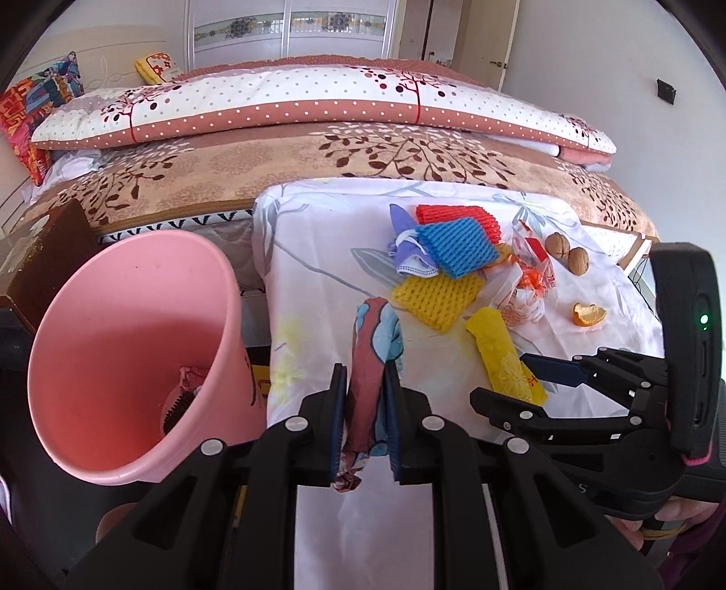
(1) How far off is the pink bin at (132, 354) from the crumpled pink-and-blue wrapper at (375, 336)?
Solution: 31.5 centimeters
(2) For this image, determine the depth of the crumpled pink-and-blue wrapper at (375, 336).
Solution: 11.9 centimeters
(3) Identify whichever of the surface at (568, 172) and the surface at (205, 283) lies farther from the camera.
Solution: the surface at (568, 172)
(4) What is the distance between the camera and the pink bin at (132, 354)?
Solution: 24.5 centimeters
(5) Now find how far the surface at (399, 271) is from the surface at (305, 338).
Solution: 8.7 centimeters
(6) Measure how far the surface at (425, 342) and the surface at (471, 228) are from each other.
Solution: 13.1 centimeters
